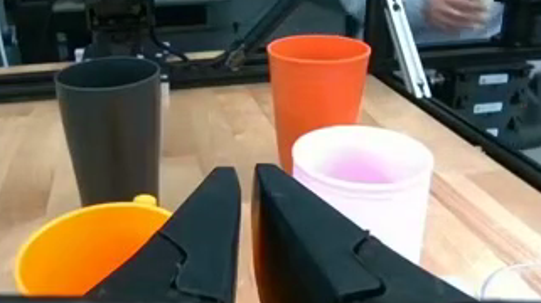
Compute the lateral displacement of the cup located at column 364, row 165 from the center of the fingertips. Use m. Roughly 0.11 m to the right for the cup located at column 364, row 165.
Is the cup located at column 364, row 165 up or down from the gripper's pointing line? To aim directly at the cup located at column 364, row 165, the end effector must shift, in its own frame, down.
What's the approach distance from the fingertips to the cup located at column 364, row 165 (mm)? Close to 251 mm.
